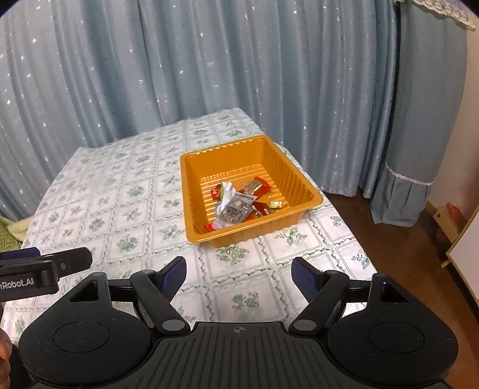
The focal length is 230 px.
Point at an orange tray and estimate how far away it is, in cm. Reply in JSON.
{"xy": [242, 159], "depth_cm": 53.3}
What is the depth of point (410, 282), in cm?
94.7
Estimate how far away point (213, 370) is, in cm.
4.1
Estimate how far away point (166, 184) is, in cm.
53.6
